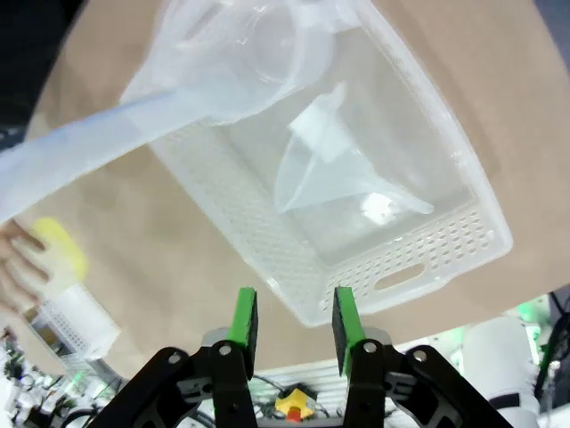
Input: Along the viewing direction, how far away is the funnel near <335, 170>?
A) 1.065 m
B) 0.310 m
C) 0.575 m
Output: B
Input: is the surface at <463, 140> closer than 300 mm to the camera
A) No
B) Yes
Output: B
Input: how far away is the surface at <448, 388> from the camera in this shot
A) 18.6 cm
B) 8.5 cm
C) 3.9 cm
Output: B
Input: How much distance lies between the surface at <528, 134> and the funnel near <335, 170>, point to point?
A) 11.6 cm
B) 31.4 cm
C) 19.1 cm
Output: C
